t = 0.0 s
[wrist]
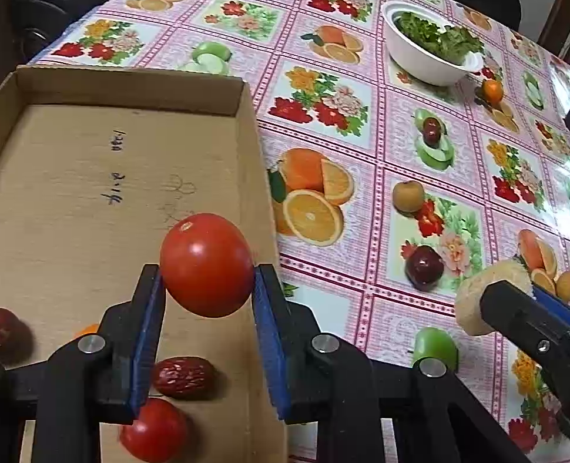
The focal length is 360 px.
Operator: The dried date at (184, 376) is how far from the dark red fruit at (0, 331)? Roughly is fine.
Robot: ~10cm
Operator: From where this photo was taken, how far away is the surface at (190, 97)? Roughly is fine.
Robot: ~28cm
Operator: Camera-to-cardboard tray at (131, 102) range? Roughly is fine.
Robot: ~27cm
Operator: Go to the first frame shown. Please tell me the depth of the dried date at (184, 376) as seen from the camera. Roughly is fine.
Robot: ~16cm
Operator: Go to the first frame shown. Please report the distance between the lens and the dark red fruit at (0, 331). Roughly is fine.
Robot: ~14cm
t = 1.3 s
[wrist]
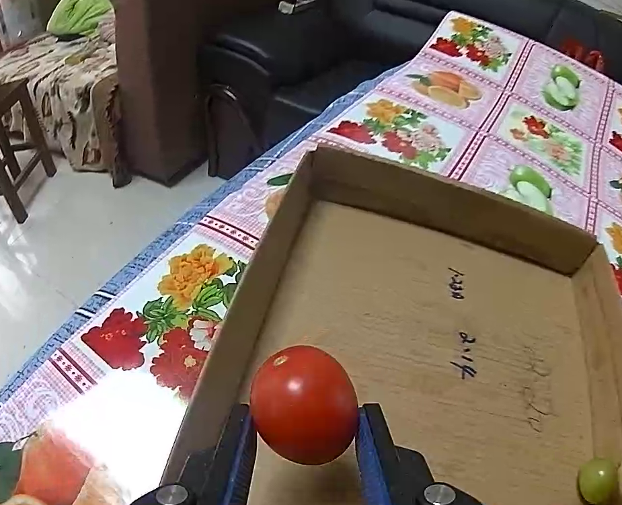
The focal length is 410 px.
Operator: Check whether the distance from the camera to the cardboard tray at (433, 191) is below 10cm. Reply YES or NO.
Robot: NO
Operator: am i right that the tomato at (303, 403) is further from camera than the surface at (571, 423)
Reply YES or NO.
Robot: NO
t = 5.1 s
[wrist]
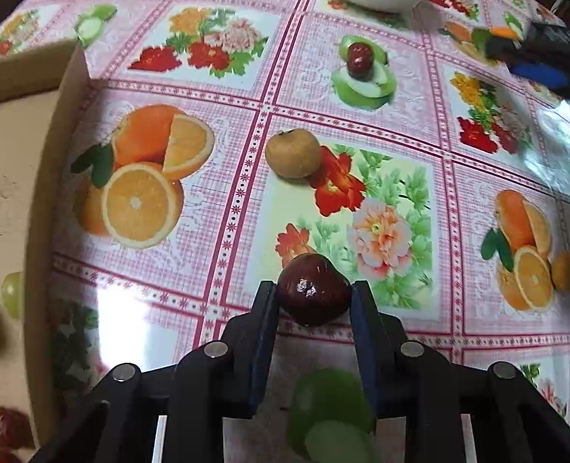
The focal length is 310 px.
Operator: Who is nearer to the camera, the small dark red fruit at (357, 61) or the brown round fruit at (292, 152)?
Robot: The brown round fruit
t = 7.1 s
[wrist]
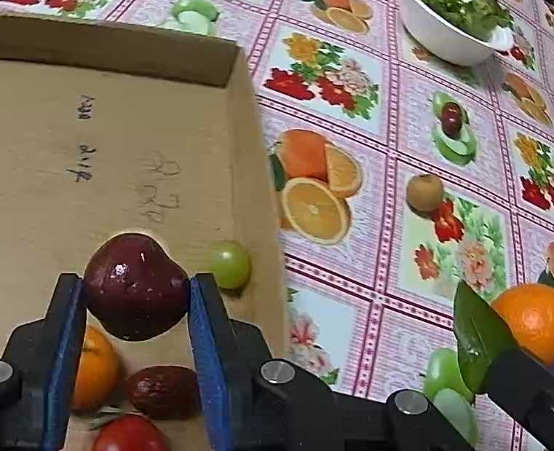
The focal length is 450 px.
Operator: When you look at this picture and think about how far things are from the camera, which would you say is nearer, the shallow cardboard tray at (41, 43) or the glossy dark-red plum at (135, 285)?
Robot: The glossy dark-red plum
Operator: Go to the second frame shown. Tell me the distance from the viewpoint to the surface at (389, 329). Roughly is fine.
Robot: ~21cm
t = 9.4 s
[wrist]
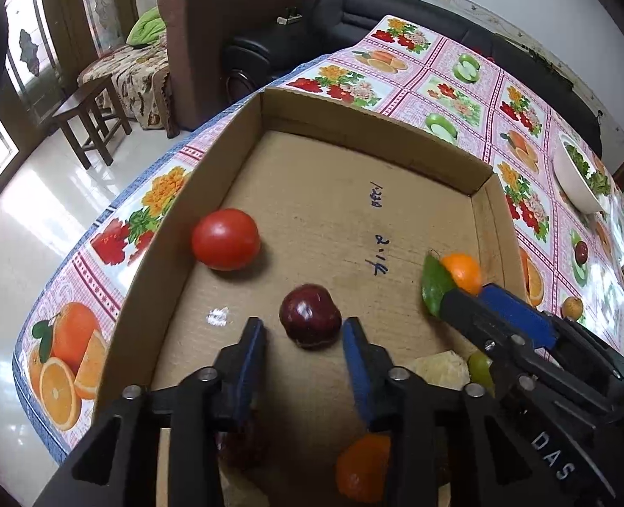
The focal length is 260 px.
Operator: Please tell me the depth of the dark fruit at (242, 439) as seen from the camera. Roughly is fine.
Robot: ~8cm
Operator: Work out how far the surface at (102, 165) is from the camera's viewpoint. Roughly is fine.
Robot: ~117cm
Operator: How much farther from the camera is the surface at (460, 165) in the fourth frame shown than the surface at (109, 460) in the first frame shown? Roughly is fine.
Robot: 21cm
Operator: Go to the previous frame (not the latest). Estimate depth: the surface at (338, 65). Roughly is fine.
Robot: ~37cm
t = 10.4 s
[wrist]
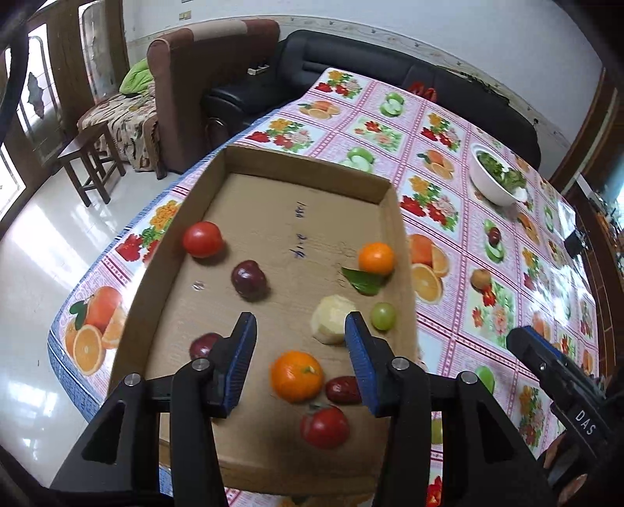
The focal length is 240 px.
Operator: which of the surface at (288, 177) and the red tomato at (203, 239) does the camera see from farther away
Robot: The surface at (288, 177)
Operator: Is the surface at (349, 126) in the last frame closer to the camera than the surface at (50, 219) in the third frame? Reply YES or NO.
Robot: NO
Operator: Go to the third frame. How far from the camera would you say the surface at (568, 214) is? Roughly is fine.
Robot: ~18cm
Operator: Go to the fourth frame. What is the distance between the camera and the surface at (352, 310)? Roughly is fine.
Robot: ~25cm
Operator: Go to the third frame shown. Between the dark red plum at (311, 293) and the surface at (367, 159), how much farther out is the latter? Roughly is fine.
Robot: ~6cm
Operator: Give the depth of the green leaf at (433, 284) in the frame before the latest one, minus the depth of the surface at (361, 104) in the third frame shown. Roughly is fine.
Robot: -6cm
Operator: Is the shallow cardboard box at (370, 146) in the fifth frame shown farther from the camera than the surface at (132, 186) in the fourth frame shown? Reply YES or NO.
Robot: NO
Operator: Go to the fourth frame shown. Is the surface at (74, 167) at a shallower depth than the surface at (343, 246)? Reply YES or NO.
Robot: YES
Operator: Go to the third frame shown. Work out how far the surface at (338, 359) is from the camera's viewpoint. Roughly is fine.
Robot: ~13cm
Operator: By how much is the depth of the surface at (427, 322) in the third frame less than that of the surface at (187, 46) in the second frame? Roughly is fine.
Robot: 103cm
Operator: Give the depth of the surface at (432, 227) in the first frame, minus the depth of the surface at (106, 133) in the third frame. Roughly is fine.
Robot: 13cm
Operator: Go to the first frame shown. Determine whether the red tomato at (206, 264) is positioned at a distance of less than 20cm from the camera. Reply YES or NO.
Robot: YES
